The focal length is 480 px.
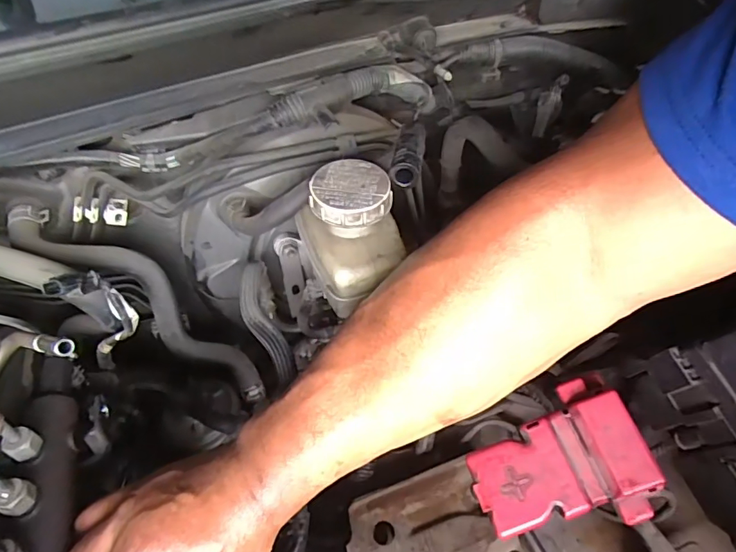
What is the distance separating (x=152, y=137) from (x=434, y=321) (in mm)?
280

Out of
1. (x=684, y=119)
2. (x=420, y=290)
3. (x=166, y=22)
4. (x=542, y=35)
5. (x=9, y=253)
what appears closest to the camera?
(x=684, y=119)

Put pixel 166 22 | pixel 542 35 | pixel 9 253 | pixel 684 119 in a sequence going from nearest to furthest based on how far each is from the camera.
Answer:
pixel 684 119 < pixel 166 22 < pixel 9 253 < pixel 542 35

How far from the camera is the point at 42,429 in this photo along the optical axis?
321mm

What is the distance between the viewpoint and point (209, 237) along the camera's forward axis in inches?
16.59

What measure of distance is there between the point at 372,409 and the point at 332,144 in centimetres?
22.8

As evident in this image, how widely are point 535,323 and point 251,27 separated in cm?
25.6

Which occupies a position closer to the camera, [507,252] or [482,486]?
[507,252]

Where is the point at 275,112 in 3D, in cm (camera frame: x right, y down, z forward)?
(-6.8, -12.0, 34.9)

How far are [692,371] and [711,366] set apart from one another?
0.01 m

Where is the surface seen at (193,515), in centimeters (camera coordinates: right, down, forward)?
(-9.7, 13.3, 26.5)

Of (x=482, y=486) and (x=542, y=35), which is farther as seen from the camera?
(x=542, y=35)

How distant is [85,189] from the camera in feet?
1.45

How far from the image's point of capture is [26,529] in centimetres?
27.9

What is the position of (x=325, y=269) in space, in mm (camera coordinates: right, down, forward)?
(-29, -4, 330)

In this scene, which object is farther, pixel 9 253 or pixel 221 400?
pixel 221 400

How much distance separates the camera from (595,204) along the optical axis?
0.22 meters

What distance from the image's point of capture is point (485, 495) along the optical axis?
0.27 meters

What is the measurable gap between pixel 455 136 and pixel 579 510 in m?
0.28

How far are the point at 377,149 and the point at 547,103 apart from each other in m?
0.17

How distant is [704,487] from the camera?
1.051 feet

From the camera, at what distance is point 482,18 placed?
44.0 cm

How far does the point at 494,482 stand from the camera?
274mm
